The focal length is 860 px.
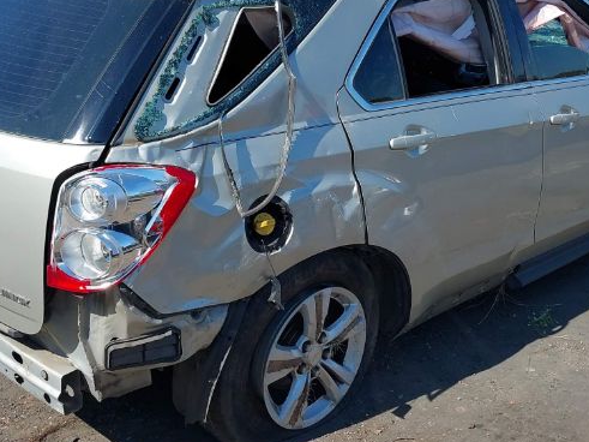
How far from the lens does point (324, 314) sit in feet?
10.9

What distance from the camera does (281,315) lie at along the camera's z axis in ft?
10.3

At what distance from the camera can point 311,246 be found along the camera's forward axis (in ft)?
10.1

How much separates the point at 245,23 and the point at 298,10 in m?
0.25

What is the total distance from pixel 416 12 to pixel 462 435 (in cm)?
177

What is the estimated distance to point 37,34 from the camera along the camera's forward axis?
3042 mm

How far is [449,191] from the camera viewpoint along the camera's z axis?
356 cm

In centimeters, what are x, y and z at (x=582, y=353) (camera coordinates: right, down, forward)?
(141, 65, 427)

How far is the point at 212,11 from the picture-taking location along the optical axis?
288 cm

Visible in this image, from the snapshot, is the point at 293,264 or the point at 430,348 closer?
the point at 293,264

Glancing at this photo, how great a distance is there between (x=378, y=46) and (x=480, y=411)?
1.61 metres

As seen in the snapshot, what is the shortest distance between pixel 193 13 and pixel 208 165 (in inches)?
20.6

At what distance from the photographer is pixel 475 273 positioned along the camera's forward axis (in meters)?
3.94

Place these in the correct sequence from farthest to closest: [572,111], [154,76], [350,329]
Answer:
[572,111] → [350,329] → [154,76]

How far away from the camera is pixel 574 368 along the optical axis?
13.5 feet

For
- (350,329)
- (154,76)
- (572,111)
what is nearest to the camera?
(154,76)

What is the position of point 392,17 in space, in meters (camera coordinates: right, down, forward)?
(0.40, -0.83, 3.49)

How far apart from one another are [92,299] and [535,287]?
10.2 feet

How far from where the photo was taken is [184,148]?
108 inches

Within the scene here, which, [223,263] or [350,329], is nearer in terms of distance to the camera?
[223,263]

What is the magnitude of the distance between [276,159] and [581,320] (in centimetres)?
244

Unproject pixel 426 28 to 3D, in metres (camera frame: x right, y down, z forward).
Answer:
(0.57, -0.84, 3.70)

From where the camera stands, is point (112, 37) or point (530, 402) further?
point (530, 402)
